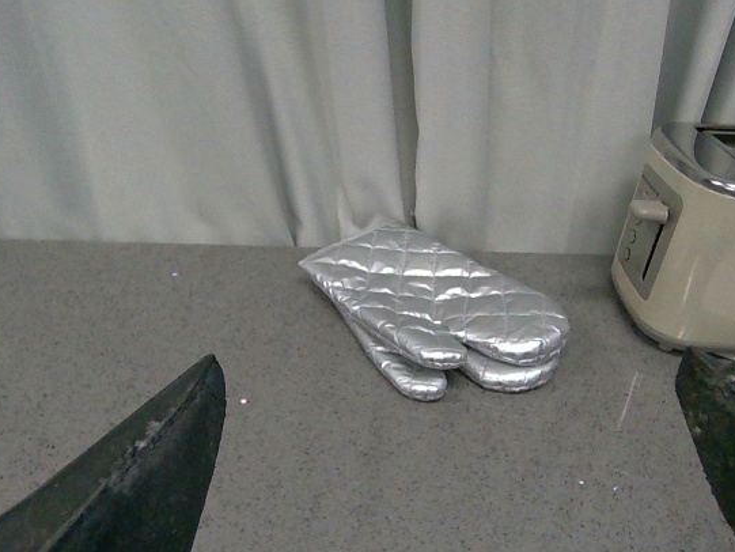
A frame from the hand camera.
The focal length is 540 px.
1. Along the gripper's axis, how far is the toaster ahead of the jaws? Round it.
13 inches.
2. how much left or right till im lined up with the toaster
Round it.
11 inches right.
